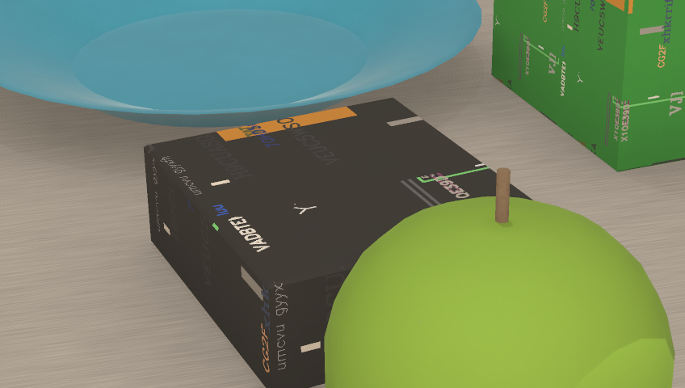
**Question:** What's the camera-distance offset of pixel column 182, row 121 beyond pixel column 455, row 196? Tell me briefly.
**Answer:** About 10.9 centimeters.

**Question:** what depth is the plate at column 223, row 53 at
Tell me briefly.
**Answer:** Looks like 52.5 centimeters.

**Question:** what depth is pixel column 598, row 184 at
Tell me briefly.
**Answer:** 43.2 centimeters or so.

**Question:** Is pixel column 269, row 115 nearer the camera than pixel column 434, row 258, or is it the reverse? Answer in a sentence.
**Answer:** The nearer one is pixel column 434, row 258.

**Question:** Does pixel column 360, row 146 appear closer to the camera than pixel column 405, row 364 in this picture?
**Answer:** no

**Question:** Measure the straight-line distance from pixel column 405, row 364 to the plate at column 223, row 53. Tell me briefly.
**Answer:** Roughly 28.2 centimeters.

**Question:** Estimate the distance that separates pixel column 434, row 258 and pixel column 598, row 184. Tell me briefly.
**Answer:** ~17.6 centimeters

